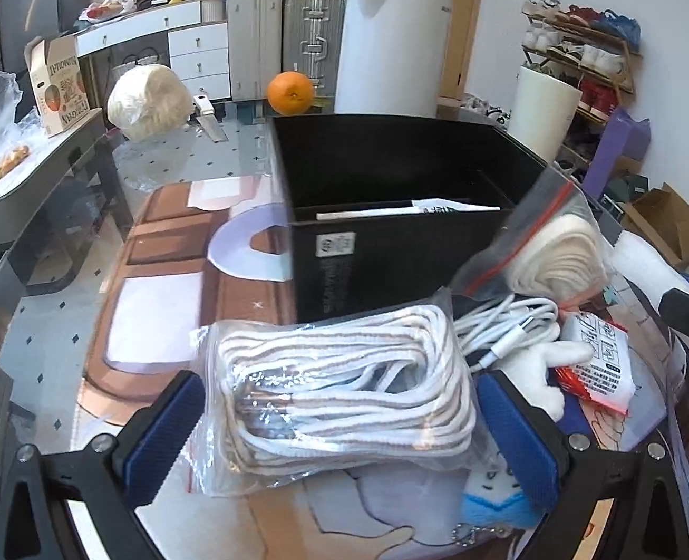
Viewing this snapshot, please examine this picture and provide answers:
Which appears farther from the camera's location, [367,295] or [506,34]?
[506,34]

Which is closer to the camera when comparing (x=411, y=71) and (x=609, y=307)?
(x=609, y=307)

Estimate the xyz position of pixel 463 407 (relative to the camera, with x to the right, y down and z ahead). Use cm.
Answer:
(4.0, 4.3, 9.9)

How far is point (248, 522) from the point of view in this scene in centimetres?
9.5

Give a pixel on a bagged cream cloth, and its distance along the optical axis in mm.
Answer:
[560,255], 126 mm

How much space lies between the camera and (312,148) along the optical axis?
0.198 m

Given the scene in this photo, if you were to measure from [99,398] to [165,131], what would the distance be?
13.71 inches

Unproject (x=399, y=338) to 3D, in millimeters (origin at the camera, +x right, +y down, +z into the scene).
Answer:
(19, 20, 110)

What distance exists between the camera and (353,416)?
0.103 meters

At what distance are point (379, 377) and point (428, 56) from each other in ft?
1.263

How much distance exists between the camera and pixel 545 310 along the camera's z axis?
135 mm

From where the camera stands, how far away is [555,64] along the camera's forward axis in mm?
1190

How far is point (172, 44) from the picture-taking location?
4.093 feet

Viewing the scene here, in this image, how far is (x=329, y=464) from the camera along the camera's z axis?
0.334 ft

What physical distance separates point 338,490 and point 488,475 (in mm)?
58

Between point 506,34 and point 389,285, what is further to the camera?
point 506,34

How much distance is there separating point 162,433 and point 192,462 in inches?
1.98

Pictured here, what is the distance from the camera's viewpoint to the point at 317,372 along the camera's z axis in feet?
0.365

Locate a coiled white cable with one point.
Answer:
(506, 323)
